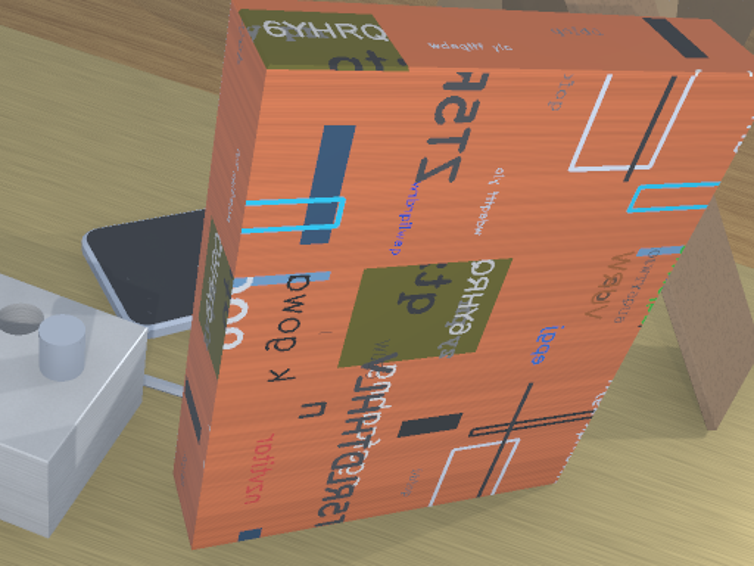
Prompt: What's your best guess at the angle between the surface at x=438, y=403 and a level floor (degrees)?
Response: Approx. 90°.

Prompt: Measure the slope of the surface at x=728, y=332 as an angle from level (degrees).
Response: Approx. 48°.

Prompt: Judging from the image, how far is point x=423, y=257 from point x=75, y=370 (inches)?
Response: Approx. 5 inches.

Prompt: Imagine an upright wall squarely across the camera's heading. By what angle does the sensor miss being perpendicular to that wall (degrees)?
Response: Approx. 51°.

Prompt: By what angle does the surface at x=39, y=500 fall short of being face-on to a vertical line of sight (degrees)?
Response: Approx. 90°.

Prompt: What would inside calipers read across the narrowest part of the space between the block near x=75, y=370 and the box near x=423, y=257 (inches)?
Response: Approx. 1 inch.

